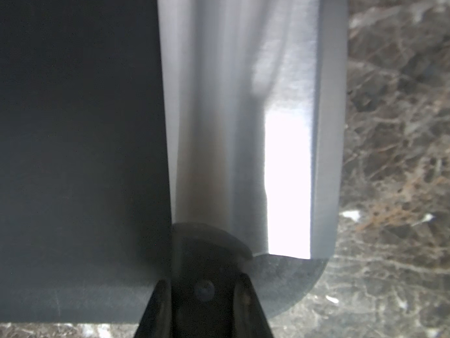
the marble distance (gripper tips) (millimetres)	102
